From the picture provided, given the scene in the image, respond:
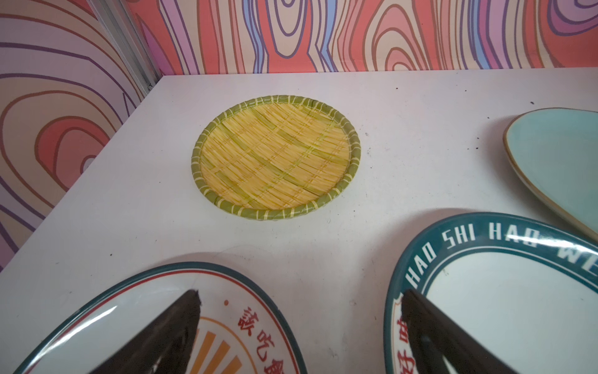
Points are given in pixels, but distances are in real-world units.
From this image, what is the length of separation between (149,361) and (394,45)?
1.560ft

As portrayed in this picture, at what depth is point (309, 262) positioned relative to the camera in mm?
171

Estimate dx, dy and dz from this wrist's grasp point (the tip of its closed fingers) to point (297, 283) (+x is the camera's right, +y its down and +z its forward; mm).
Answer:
(-2, 21, 66)

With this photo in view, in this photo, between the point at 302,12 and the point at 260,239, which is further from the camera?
the point at 302,12

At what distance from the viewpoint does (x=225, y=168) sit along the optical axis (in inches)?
8.56

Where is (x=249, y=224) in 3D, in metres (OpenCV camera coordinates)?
(-0.047, 0.035, 0.193)

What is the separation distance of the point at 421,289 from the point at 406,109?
0.773 ft

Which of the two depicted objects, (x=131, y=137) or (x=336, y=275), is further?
(x=131, y=137)

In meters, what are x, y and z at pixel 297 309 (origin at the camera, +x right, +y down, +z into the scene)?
(-0.002, 0.085, 0.151)

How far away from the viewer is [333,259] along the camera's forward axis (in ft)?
0.565

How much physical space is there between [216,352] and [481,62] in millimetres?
571

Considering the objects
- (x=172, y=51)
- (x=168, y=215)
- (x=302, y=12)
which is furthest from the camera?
(x=172, y=51)

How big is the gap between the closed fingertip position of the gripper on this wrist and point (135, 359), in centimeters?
5.9

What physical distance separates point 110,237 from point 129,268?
0.042m

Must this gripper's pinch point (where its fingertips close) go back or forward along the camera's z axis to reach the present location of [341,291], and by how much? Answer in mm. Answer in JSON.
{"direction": "forward", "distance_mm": 62}

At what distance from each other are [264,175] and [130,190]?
0.465 ft

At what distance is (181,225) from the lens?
0.194 metres

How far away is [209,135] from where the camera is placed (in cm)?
23.9

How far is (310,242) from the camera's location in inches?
7.16

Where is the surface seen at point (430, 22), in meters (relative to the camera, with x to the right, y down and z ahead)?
(0.221, -0.256, 0.353)

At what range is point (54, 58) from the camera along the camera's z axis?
0.854ft

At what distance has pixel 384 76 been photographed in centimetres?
35.7

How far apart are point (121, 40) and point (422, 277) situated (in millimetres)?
514

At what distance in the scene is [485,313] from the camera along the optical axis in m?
0.147

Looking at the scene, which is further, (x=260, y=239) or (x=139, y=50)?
(x=139, y=50)

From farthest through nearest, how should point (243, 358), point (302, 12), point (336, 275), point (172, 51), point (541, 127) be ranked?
point (172, 51) → point (302, 12) → point (541, 127) → point (336, 275) → point (243, 358)

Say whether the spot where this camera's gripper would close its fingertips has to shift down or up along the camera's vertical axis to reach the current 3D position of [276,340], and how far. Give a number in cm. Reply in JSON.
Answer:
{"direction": "down", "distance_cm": 4.0}
